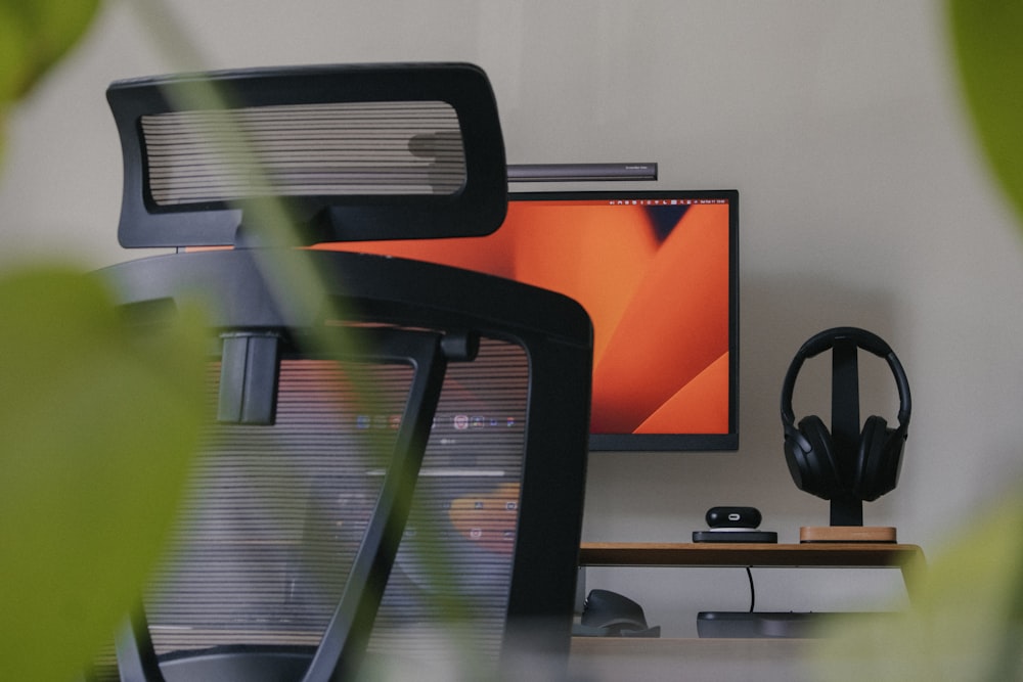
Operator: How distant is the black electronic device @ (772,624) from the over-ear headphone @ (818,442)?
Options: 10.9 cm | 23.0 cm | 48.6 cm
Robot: 23.0 cm
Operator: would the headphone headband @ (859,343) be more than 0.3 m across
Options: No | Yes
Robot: No
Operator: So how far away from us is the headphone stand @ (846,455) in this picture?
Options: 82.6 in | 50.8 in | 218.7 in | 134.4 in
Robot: 82.6 in
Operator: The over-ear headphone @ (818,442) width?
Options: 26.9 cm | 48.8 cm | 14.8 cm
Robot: 14.8 cm
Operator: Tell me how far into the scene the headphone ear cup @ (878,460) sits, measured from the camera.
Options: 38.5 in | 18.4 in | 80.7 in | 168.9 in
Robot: 80.7 in
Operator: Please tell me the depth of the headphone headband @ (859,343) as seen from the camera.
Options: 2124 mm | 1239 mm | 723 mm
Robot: 2124 mm
